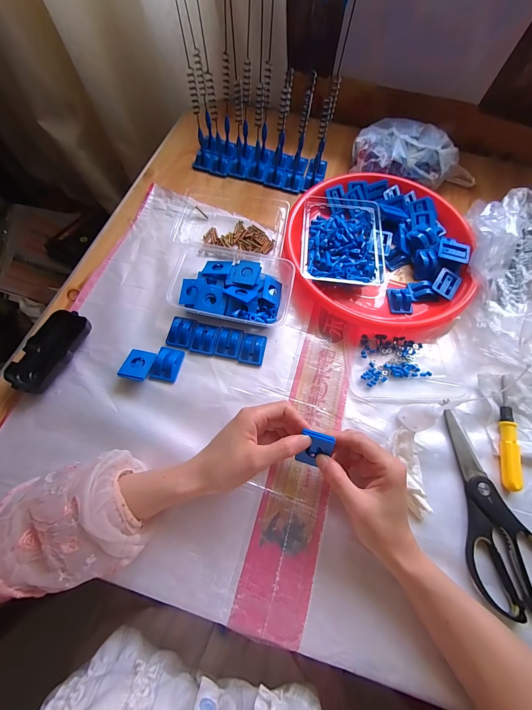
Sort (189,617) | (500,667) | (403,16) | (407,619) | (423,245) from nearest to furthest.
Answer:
1. (500,667)
2. (407,619)
3. (189,617)
4. (423,245)
5. (403,16)

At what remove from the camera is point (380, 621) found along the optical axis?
28.4cm

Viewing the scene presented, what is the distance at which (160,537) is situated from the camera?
0.976 feet

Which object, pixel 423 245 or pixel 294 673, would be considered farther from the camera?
pixel 423 245

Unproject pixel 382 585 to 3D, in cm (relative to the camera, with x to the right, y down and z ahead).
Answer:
(12.3, 24.4, 29.6)

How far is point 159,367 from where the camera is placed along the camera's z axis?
366 millimetres

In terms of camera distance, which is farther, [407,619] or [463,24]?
[463,24]

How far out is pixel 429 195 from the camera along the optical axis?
0.475 metres

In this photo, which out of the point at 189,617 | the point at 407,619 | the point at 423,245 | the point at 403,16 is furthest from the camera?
the point at 403,16

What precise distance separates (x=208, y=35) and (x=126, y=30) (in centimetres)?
20.2

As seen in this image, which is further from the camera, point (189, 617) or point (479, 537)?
point (189, 617)

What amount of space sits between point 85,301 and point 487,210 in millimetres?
580

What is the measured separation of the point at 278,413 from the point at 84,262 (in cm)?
38.3

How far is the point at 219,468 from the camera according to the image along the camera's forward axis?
0.266m

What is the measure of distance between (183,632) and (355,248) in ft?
1.931

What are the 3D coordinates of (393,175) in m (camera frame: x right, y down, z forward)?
(0.222, -0.312, 0.486)

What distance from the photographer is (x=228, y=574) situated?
295 mm

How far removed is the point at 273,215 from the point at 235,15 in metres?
0.333

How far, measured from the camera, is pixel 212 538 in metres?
0.307

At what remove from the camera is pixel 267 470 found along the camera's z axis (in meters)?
0.335

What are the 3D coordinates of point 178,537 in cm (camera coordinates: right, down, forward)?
(-9.5, 19.8, 30.2)

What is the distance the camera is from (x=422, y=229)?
0.448 metres

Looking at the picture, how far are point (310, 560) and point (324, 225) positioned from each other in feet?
1.525
